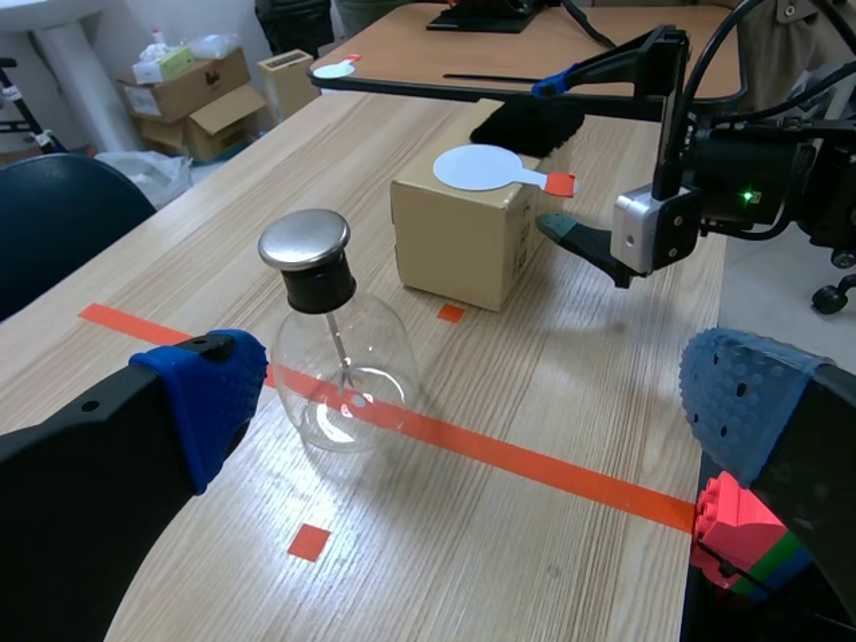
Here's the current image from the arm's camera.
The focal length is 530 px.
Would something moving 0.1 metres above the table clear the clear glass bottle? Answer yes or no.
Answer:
no
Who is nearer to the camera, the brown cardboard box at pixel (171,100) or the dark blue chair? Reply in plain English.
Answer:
Pretty sure it's the dark blue chair.
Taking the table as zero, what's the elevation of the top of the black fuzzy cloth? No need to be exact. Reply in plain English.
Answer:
Its top is 0.11 metres up.
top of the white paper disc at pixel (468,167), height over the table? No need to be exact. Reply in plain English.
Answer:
It reaches 0.11 metres.
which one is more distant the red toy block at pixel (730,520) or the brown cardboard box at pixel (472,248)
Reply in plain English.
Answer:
The brown cardboard box, by depth.
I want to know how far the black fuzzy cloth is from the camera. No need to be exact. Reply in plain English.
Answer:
Maybe 0.45 metres.
